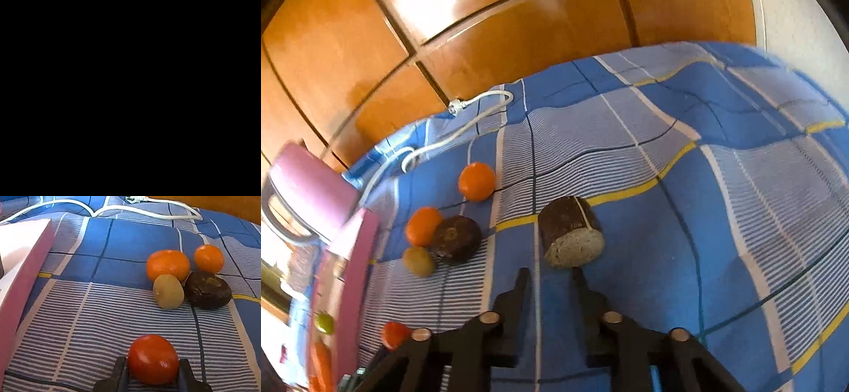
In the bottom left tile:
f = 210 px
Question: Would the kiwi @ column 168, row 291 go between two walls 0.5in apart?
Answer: nope

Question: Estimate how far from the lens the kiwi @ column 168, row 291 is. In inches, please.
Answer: 6.5

